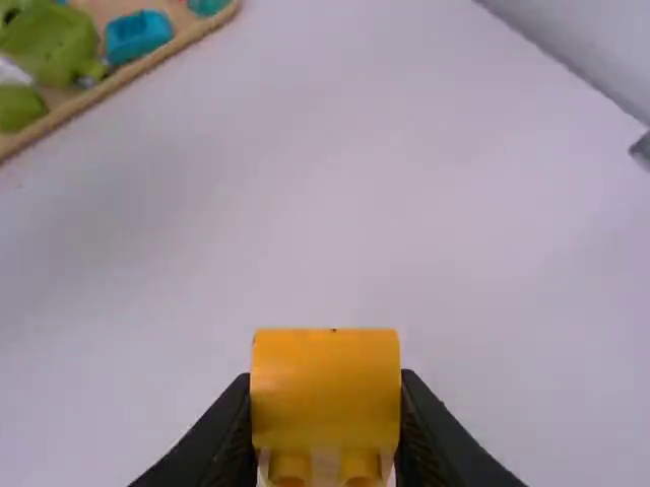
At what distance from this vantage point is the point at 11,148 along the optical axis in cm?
35.0

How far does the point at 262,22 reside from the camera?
0.381 m

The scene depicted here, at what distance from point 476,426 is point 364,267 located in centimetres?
12.6

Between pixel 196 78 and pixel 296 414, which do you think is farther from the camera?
pixel 196 78

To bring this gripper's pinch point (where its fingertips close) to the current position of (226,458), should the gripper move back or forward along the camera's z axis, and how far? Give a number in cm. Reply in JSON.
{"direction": "back", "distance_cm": 2.9}

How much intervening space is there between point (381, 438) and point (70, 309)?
0.300m

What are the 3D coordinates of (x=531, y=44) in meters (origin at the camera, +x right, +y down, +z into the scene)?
(0.181, -0.180, 0.347)

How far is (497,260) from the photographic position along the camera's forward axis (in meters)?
0.283

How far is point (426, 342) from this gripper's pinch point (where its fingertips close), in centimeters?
18.9

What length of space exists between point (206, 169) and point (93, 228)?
10.3cm

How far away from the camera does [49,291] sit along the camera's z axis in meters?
0.308

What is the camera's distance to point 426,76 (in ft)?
1.124

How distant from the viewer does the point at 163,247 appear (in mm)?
311

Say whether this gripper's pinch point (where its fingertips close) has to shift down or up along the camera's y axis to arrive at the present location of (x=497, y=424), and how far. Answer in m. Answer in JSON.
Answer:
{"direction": "down", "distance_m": 0.076}

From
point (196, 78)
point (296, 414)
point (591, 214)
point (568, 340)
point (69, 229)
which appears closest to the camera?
point (296, 414)

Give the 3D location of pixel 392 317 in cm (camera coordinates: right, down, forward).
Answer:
(4.6, 4.8, 27.7)

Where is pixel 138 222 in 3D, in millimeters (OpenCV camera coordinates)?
(-152, -21, 321)

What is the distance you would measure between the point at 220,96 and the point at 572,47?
31.1 centimetres

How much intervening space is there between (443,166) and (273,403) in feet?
0.883

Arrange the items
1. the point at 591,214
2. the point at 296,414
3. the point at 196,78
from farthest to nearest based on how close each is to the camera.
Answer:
the point at 196,78
the point at 591,214
the point at 296,414

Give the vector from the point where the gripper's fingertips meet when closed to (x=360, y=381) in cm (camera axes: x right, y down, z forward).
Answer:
(0.6, -0.7, -1.1)

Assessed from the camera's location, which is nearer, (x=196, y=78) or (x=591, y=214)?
(x=591, y=214)

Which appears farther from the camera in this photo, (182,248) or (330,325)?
(182,248)

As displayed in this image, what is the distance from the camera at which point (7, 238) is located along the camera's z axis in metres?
0.328

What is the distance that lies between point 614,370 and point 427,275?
131mm

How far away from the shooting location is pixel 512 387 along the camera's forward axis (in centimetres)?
25.4

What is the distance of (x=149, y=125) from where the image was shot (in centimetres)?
35.3
